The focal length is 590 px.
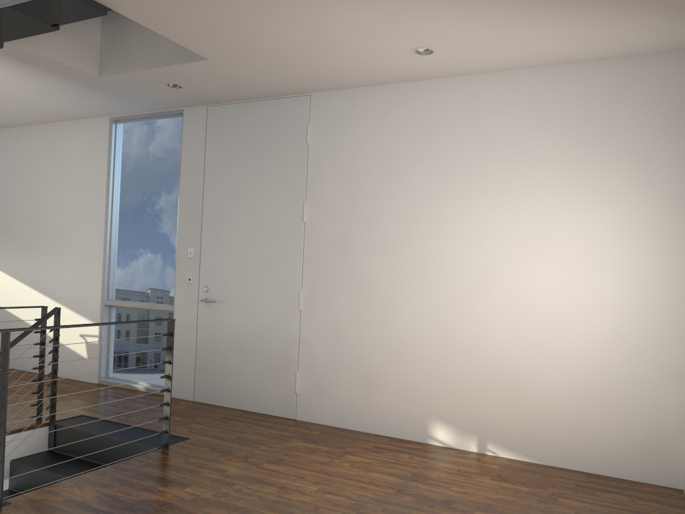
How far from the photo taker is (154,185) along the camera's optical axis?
15.5 feet

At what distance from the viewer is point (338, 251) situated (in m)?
3.87

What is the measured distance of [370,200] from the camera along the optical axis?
377 centimetres

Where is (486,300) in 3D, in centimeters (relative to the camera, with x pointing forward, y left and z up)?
(342, -83, -16)

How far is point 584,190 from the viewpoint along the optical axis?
3192mm

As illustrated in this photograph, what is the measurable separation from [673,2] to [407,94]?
1542 mm

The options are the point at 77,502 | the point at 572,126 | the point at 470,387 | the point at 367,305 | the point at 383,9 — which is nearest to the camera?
the point at 77,502

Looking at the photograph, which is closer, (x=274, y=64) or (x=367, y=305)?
(x=274, y=64)

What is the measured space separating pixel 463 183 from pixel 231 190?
5.59 feet

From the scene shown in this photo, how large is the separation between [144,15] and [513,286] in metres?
2.38

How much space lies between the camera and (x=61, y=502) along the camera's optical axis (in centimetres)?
244

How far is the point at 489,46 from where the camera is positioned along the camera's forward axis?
10.0 ft

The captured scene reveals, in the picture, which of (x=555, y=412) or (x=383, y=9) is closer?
(x=383, y=9)

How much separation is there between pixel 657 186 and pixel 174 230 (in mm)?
3320

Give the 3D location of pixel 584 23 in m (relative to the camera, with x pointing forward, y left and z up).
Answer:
(2.74, -1.12, 1.15)

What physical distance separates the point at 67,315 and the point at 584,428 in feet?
13.5

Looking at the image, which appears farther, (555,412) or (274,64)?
(274,64)

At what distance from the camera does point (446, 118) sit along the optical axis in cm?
355

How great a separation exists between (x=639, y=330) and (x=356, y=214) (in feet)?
5.78

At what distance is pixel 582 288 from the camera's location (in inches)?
125

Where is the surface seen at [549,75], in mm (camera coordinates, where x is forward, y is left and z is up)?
(3288, -1148, 1093)

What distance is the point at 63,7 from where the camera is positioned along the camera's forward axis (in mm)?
2729

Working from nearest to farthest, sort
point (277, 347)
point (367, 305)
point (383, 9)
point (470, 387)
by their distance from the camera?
point (383, 9)
point (470, 387)
point (367, 305)
point (277, 347)
